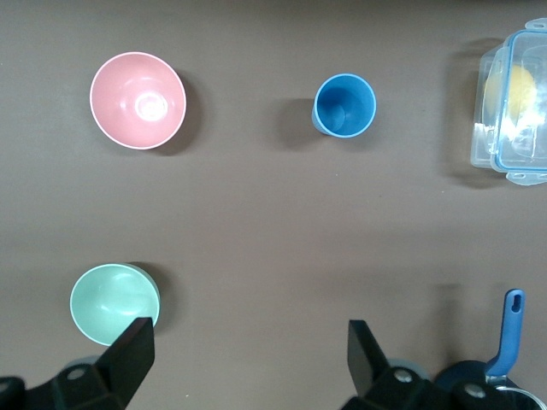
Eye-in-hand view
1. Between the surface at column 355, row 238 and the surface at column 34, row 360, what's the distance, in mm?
594 millimeters
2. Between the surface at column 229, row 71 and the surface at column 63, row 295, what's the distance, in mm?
465 millimeters
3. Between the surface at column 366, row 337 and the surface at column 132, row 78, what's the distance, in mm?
507 millimeters
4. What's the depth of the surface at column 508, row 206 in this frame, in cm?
57.6 centimeters
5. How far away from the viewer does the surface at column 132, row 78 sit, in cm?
49.5 centimeters
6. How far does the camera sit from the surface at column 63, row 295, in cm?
55.5 centimeters
